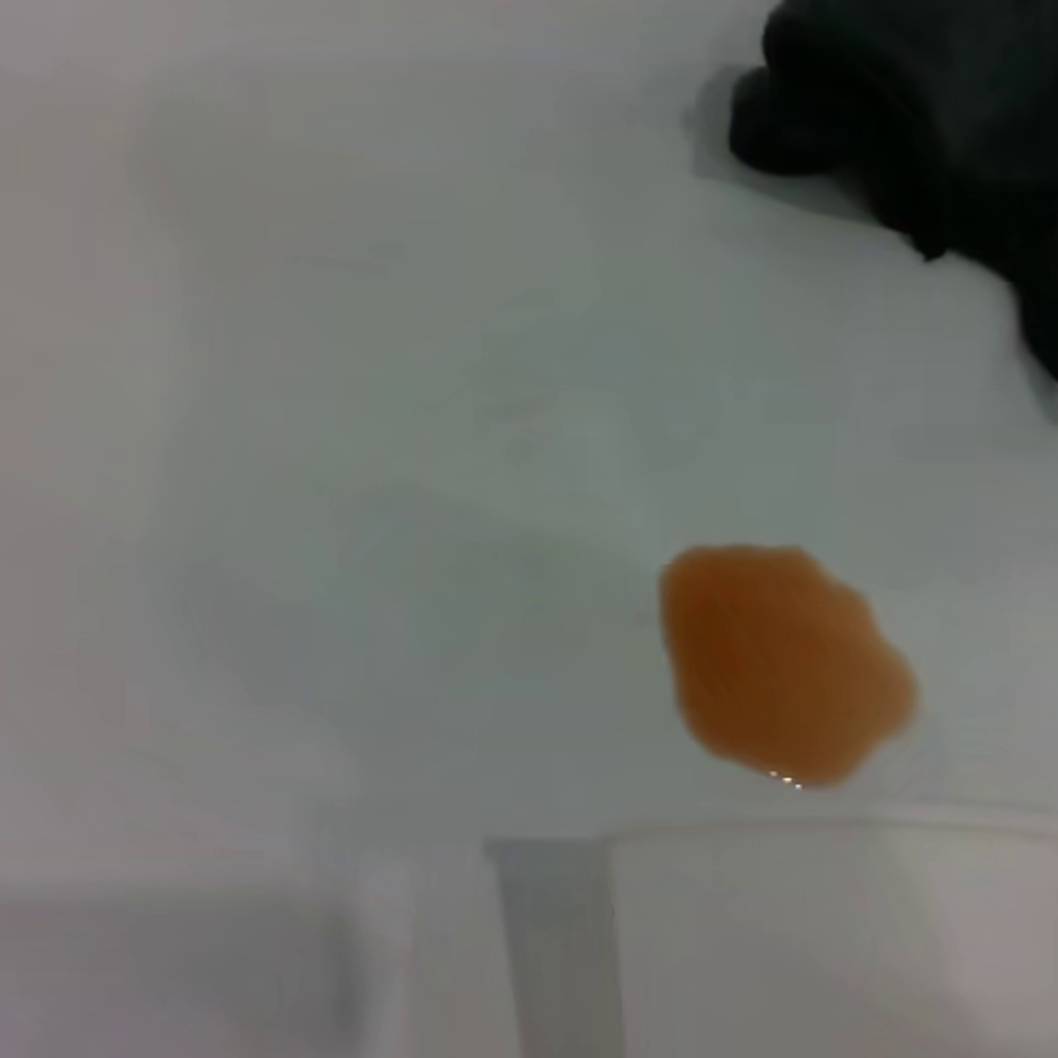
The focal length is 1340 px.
Q: Edge to edge, how wide is the blob, in centimetres? Tell me briefly.
A: The true width of the blob is 5.0 centimeters.
Q: Looking at this photo, what's the depth of the blob, in centimetres? Tell me briefly.
A: The camera is separated from the blob by 25.0 centimeters.
